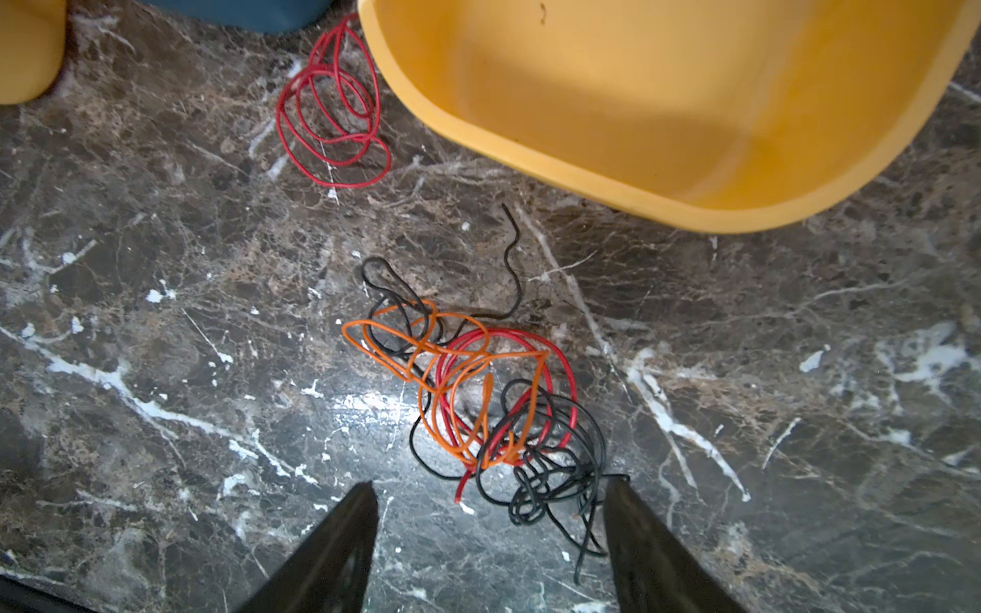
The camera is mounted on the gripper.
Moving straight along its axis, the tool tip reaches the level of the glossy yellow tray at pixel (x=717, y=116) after 102mm.
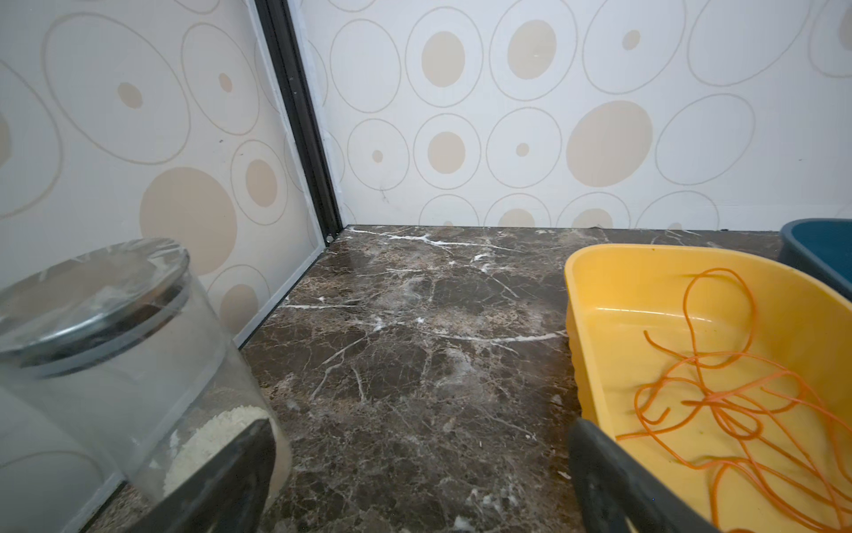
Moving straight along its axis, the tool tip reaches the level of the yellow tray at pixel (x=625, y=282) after 172mm.
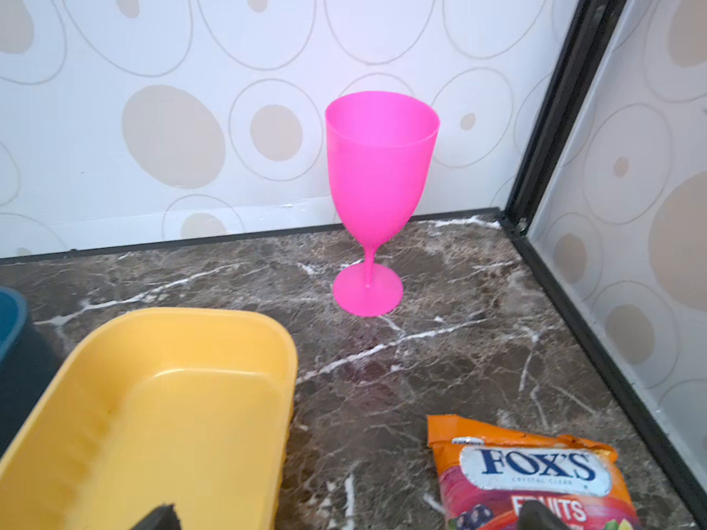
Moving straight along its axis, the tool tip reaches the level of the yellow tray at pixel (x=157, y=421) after 160mm.
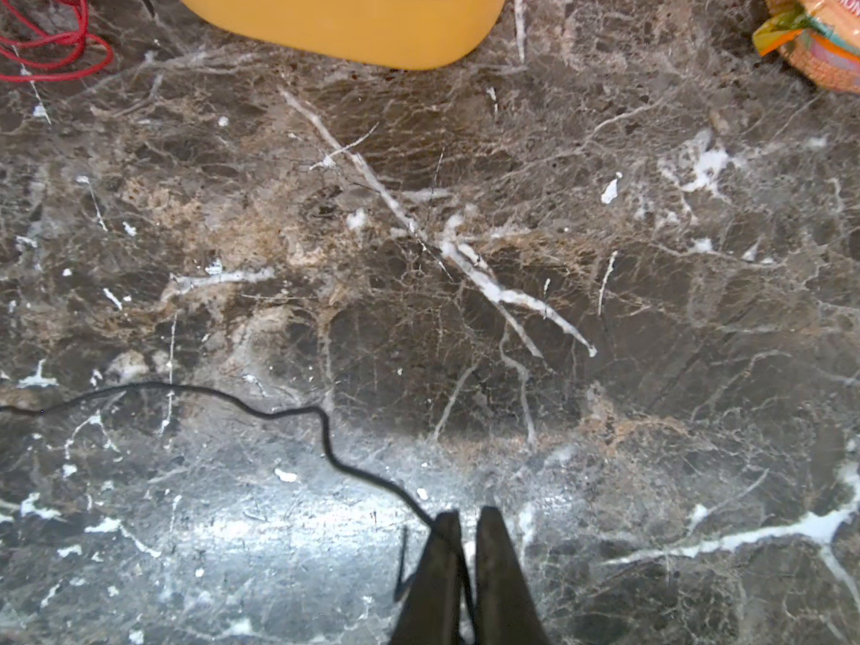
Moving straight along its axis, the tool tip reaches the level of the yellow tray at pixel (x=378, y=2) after 88mm.
